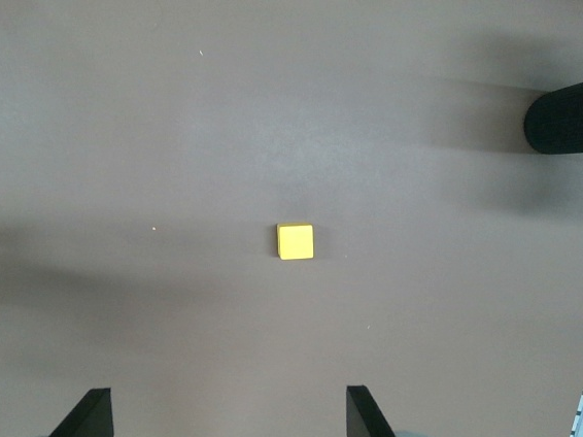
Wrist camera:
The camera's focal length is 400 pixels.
- How far is the small bright yellow cube block at (296, 236) from where the fingertips are?
A: 257 millimeters
B: 439 millimeters
C: 749 millimeters
- B
